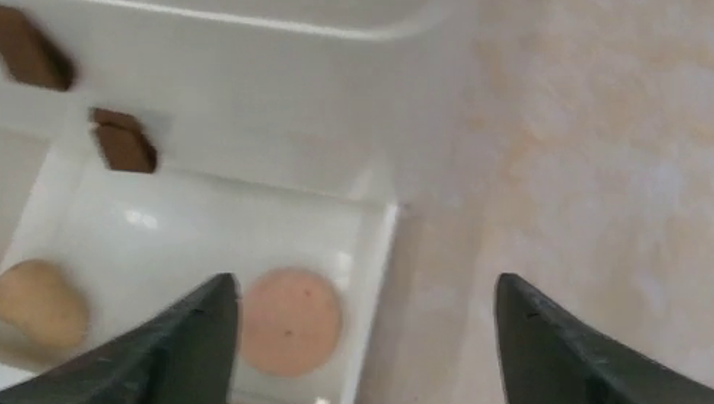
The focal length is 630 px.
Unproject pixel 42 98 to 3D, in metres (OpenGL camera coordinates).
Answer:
(-0.133, 0.044, -0.271)

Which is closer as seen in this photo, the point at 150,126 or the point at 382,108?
the point at 382,108

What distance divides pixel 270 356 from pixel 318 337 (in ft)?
0.093

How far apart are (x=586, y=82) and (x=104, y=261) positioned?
1.052 feet

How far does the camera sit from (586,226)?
0.371 meters

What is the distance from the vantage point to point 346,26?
160mm

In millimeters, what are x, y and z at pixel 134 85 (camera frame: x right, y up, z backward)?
(-79, 42, -228)

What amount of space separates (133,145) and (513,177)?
22.2cm

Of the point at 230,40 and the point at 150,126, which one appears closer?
the point at 230,40

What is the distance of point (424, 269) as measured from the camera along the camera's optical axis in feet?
1.225

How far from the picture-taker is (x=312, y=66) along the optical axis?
0.183m

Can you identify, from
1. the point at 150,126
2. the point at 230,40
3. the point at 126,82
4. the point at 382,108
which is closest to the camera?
the point at 230,40

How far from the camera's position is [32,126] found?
32.4cm

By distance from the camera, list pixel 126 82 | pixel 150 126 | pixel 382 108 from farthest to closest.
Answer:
pixel 150 126 > pixel 126 82 > pixel 382 108

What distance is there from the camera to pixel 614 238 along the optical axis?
0.368 m

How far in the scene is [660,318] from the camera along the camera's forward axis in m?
0.351

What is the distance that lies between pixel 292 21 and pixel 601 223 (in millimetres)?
271

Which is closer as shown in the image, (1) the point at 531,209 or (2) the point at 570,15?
(1) the point at 531,209

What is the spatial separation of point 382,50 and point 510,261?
231 millimetres

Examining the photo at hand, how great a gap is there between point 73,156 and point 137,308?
0.109m

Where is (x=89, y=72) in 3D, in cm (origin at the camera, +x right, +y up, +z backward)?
(-9.5, 4.6, -22.6)

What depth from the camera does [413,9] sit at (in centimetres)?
15.4

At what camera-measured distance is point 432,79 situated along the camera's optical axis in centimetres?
19.9
